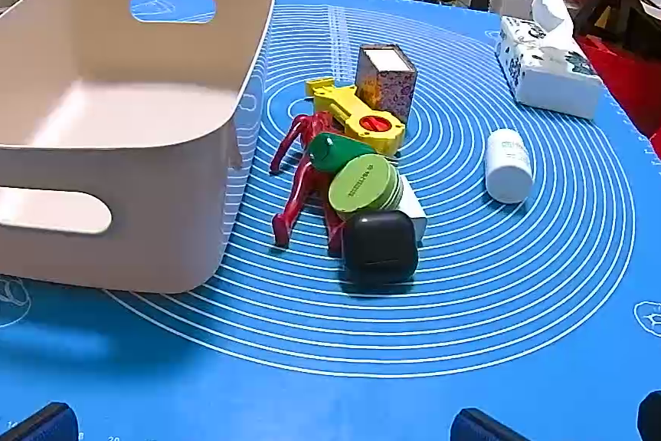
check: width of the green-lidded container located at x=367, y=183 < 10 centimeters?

yes

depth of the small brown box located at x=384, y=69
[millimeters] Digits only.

443

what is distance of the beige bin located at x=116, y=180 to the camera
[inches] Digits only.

10.3

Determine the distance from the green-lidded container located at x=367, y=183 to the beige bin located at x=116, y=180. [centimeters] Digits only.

17.2

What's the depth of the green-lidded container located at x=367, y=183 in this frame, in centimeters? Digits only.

36.5

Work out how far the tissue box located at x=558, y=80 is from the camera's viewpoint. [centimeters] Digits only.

50.5

